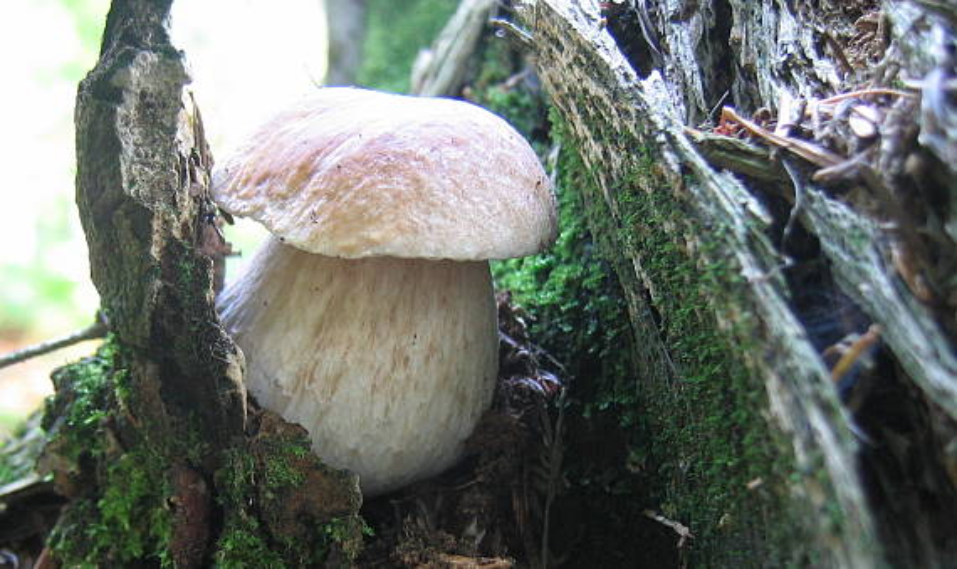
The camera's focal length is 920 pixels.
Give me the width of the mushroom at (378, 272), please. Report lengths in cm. 9.7
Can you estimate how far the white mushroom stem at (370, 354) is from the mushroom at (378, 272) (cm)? 2.7
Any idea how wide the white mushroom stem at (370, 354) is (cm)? 7.2
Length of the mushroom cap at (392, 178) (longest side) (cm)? 9.8
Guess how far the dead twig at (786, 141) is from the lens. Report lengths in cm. 24.5
